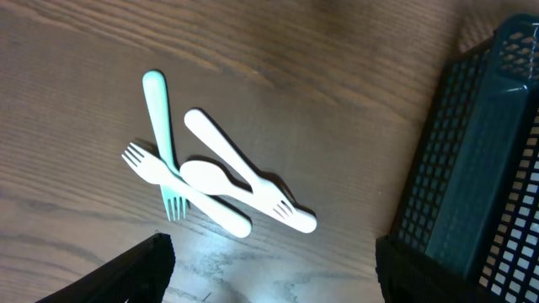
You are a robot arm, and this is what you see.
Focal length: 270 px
Is less or more of the teal fork located at [154, 84] found on the photo's right half than on its left half?
1) more
2) less
2
Treating the image as a 2D array with row 0 at the bottom, is the white fork located at [146, 164] in a higher-numbered row than the teal fork located at [154, 84]?
1) no
2) yes
1
With a gradient filter shading the upper part of the frame, which of the teal fork located at [154, 84] or the white fork located at [146, 164] receives heavier shading?
1) the teal fork
2) the white fork
1
